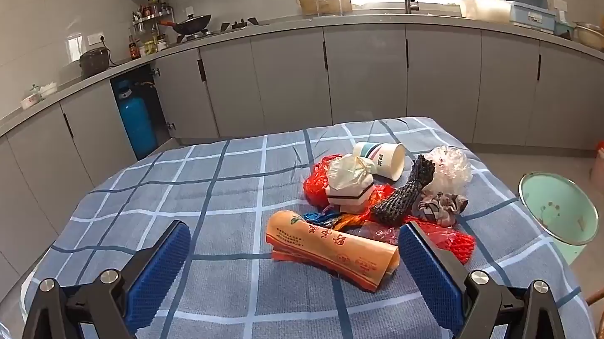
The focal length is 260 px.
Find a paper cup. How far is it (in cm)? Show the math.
Location: (388, 158)
Endpoints: (378, 174), (379, 143)
Apparent span = √((379 − 378)² + (174 − 143)²) = 31 px
Physical span ≈ 5.4 cm
Depth = focal length × physical span / apparent span = 260 × 5.4 / 31 = 45.3 cm
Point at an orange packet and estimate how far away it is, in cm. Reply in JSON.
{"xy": [363, 260], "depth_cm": 25.1}
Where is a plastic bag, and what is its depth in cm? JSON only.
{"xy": [314, 185], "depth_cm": 41.1}
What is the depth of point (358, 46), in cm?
121.6
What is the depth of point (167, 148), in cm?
190.9
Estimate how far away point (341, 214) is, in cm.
36.1
